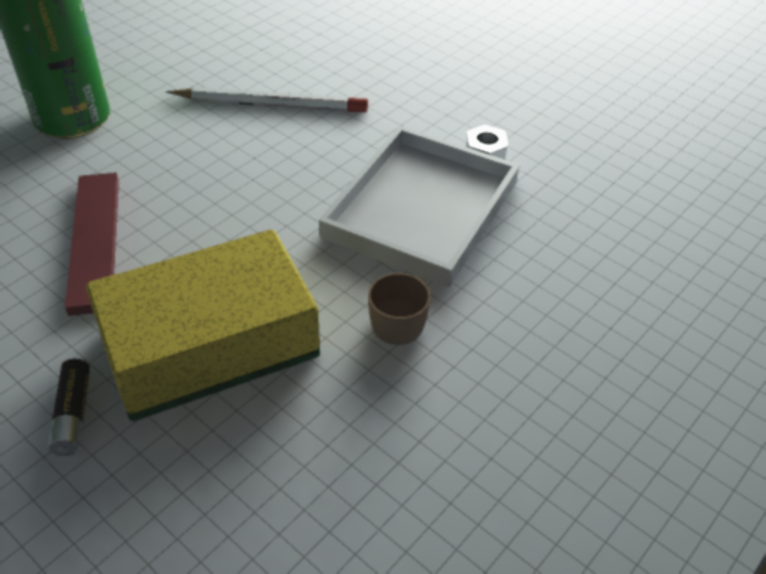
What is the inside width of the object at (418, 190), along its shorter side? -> 0.08 meters.
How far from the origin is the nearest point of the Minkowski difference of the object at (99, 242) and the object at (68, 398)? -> 0.04 meters.
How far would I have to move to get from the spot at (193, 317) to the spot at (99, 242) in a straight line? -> 0.12 meters.
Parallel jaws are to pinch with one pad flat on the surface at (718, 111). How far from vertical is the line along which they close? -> 0 deg.
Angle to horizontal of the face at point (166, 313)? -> 0 deg.
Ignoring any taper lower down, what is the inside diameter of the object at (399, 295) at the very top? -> 0.03 meters.
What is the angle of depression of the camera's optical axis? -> 47 deg.
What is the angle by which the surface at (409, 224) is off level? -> 0 deg.
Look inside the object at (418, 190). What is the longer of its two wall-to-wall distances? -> 0.10 meters.
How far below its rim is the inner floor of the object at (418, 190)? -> 0.01 meters.
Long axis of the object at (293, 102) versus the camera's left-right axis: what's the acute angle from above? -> 5 deg.
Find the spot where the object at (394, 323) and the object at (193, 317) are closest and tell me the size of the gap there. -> 0.03 meters.
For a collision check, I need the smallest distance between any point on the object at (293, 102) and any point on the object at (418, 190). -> 0.04 meters.
